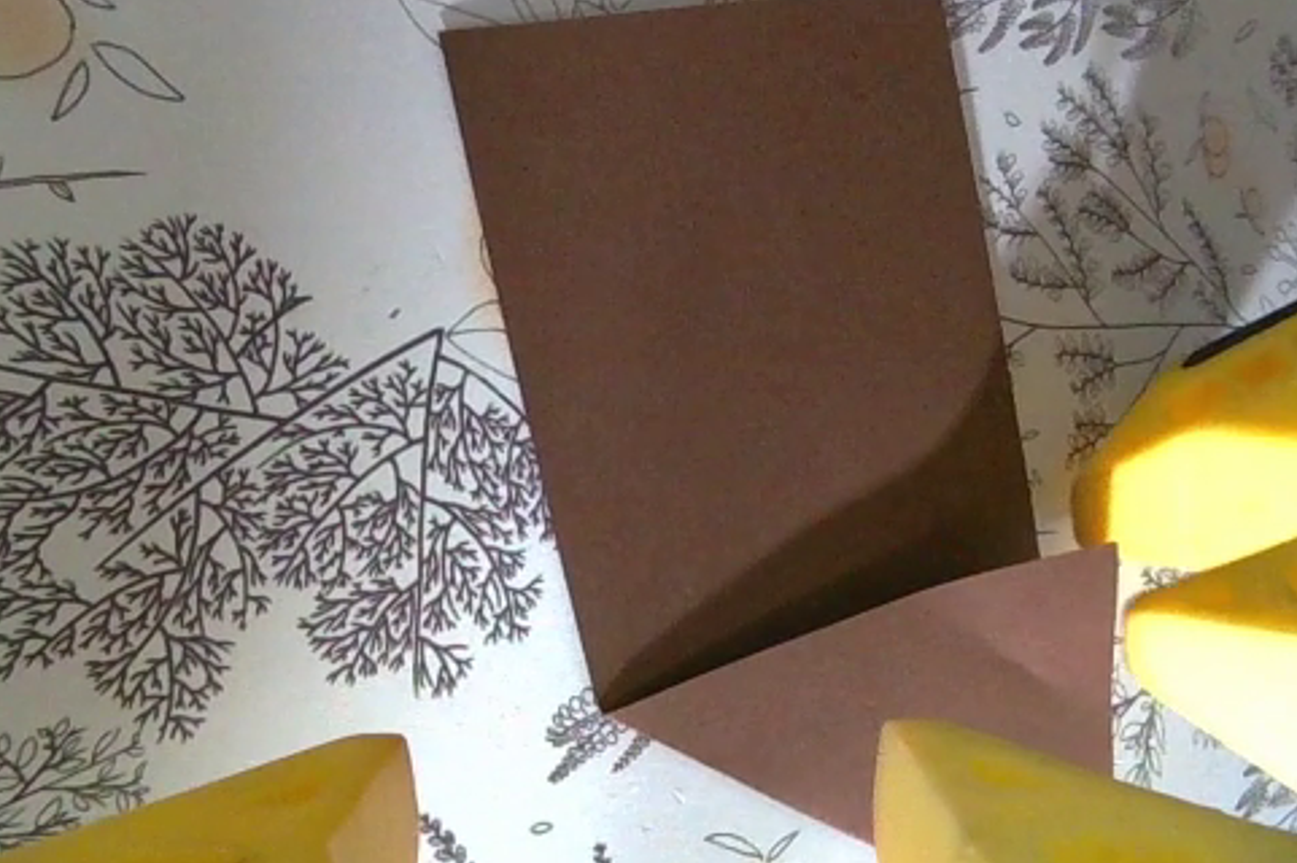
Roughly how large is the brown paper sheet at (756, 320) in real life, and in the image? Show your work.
Real size ≈ 10.0 cm
Endpoints: (688, 9), (824, 623)
Apparent size = √((824 - 688)² + (623 - 9)²) = 629 px
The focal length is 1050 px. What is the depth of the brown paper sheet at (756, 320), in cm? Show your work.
Distance = focal length × real size / apparent size = 1050 × 10.0 / 629 = 16.7 cm
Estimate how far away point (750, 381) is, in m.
0.167
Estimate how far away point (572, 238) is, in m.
0.151
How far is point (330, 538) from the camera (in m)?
0.132
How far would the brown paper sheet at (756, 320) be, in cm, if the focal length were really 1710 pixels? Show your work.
Distance = focal length × real size / apparent size = 1710 × 10.0 / 629 = 27.2 cm
